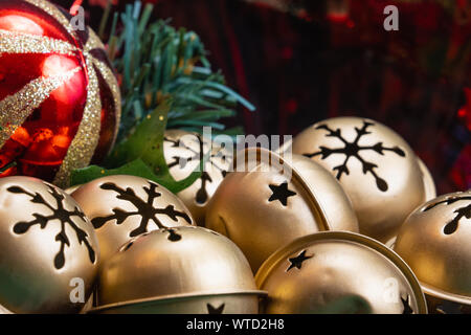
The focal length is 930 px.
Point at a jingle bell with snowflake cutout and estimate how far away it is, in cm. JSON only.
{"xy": [178, 274], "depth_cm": 21.2}
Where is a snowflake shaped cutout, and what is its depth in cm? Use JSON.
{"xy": [355, 152], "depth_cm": 27.3}
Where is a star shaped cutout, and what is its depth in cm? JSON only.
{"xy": [281, 193], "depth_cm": 24.2}
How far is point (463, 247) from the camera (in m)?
0.233
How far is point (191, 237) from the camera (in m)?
0.220
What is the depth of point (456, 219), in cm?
24.0
